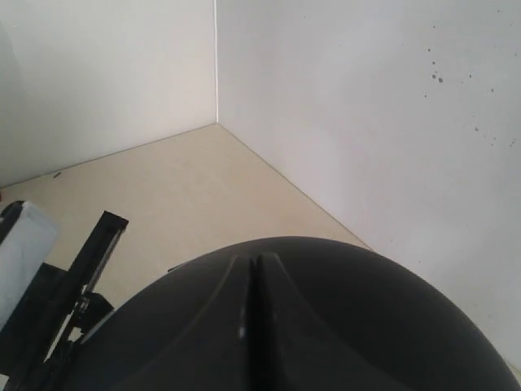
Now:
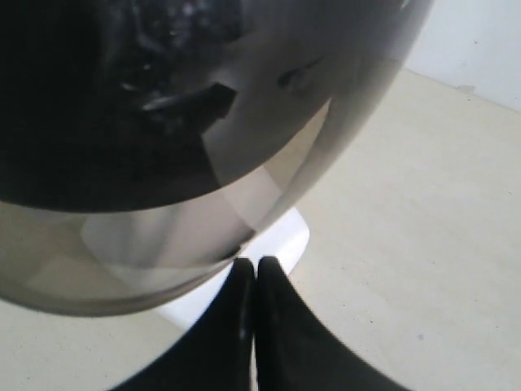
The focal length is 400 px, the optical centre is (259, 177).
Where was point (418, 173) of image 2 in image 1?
out of view
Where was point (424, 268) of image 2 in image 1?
out of view
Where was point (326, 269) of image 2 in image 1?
out of view
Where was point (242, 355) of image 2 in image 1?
on the gripper
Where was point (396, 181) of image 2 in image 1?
out of view
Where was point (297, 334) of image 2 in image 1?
on the gripper
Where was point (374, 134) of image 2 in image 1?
out of view
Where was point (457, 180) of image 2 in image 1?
out of view
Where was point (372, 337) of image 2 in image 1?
out of view
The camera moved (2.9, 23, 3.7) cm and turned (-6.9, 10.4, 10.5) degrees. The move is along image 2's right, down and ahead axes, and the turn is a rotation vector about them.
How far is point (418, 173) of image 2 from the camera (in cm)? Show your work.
Same point in image 1: out of view, so can't triangulate
Depth by eye ≈ 43.8 cm
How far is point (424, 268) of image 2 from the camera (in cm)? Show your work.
Same point in image 1: out of view, so can't triangulate
Depth by eye ≈ 35.6 cm
